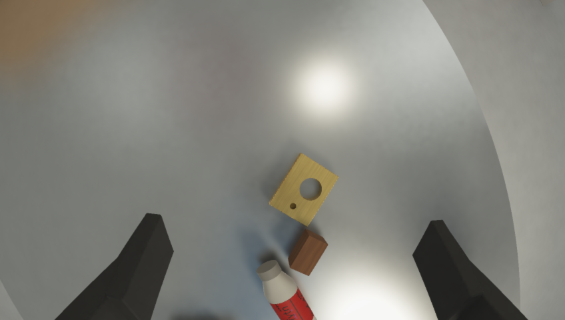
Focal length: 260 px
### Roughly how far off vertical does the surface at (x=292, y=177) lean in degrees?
90 deg

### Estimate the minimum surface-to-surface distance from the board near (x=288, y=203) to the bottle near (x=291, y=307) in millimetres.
58 millimeters

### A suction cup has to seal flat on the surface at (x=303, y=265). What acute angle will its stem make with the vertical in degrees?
0 deg

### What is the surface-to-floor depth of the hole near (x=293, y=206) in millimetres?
12 millimeters

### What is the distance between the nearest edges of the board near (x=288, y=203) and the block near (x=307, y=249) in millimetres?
7 millimeters

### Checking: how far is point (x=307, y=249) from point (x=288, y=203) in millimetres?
63 millimeters

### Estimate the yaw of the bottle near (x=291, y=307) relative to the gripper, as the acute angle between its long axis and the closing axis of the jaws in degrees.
61 deg

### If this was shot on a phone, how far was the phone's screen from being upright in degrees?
86 deg

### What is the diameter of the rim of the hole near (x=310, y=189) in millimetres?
28 millimeters

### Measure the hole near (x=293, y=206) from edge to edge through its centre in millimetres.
8 millimeters

